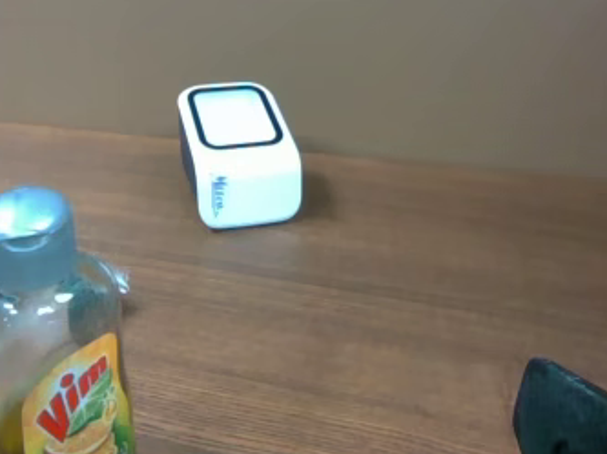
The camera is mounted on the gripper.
Please tell me the depth of the bottle as seen from the camera. Roughly is fine.
Answer:
It's about 200 mm away.
Before grasping the bottle, should you move the gripper right? Yes or no?
Answer:
no
